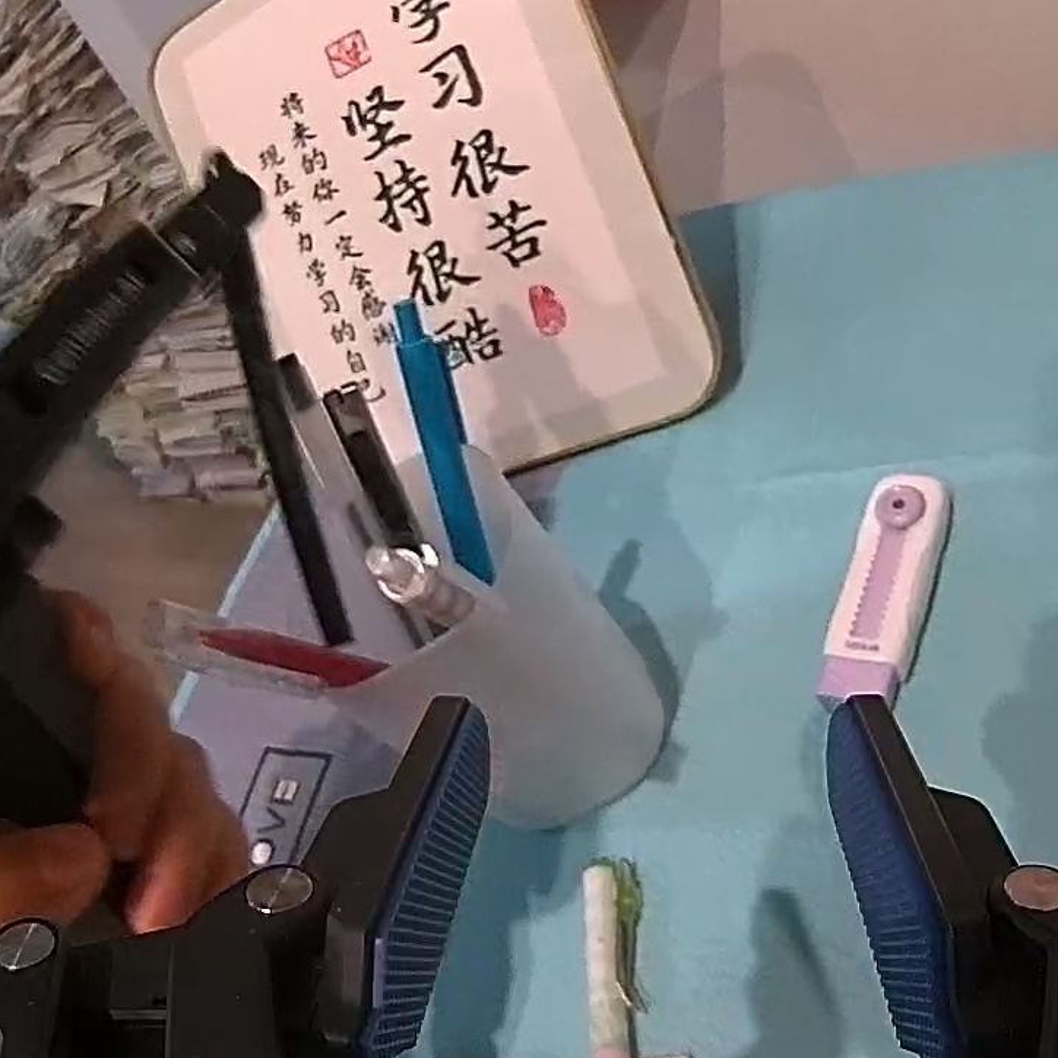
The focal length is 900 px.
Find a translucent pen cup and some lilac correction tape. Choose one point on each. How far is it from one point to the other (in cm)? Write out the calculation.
Translucent pen cup: pixel (547, 653), depth ≈ 21.4 cm
Lilac correction tape: pixel (890, 591), depth ≈ 24.6 cm
Offset in the image plane ≈ 9.3 cm
Depth offset = 24.6 - 21.4 = 3.2 cm
Total distance = √(offset in the image plane² + depth offset²) = √(9.3² + 3.2²) = 9.8 cm
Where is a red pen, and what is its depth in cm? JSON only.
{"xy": [273, 653], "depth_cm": 18.8}
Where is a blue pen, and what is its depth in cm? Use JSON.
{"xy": [442, 453], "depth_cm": 22.5}
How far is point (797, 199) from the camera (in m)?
0.425
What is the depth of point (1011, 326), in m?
0.311
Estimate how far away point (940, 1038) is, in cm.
6.8
